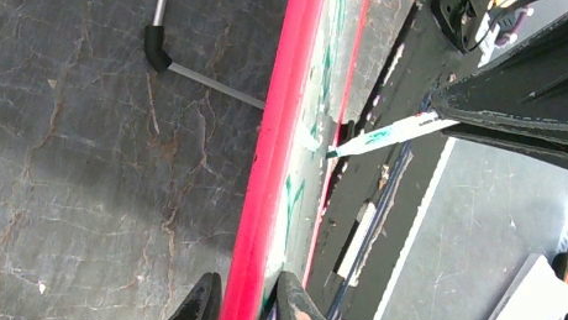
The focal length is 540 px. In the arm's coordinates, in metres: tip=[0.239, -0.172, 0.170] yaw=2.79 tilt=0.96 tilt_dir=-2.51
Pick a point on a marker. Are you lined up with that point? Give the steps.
Marker: at (420, 124)
Going straight down, the gripper lands at: (48, 220)
Error right in the image ≈ 0.128 m
Error up in the image ≈ 0.048 m
Image right, in the arm's axes = (cos(yaw), sin(yaw)) = (cos(2.79), sin(2.79)) = (-0.939, 0.344)
Image up, in the arm's axes = (-sin(yaw), cos(yaw)) = (-0.344, -0.939)
Move = error right · image right + error up · image up = 0.128 · (-0.939, 0.344) + 0.048 · (-0.344, -0.939) = (-0.137, -0.001) m
Goal = tip + move = (0.239, -0.172) + (-0.137, -0.001) = (0.102, -0.173) m
Length of the move = √((-0.137)² + (-0.001)²) = 0.137 m
Lined up (within 0.02 m)? 0.137 ≥ 0.02, so no
